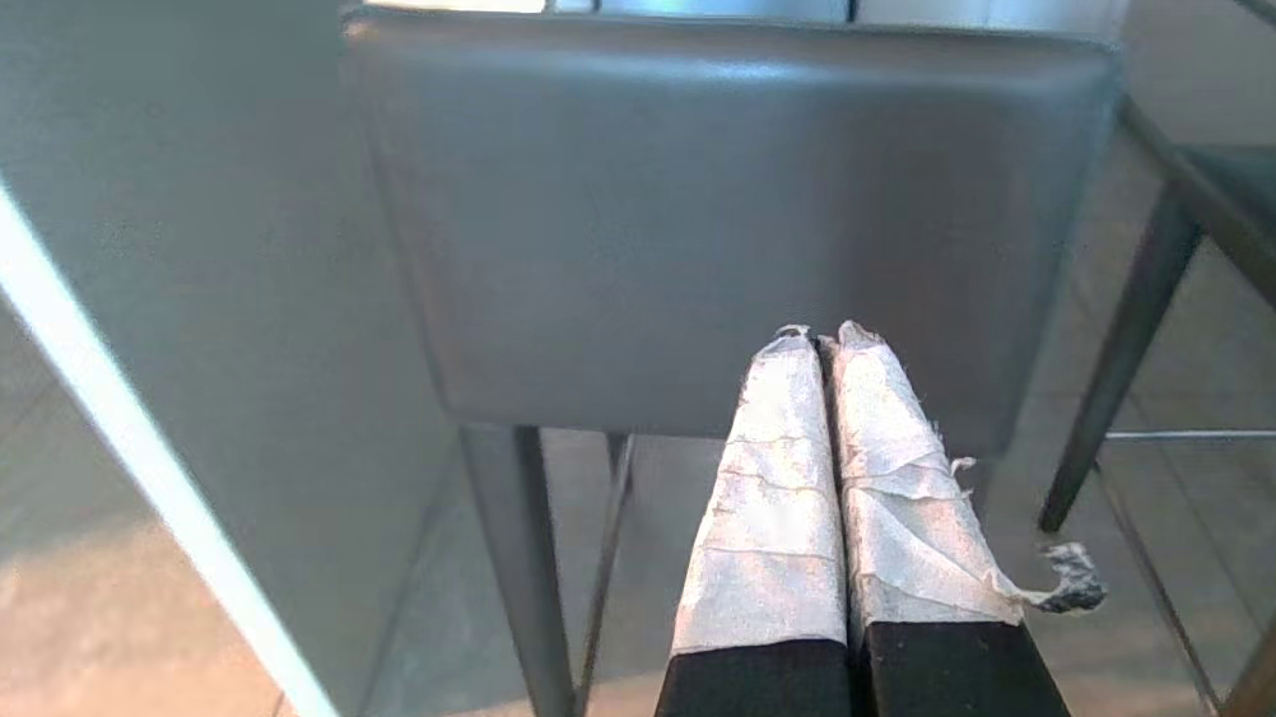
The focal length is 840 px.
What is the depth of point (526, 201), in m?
0.432
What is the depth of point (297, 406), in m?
0.816
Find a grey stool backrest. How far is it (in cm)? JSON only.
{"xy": [674, 185], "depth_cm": 42.0}
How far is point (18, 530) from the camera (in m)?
1.144
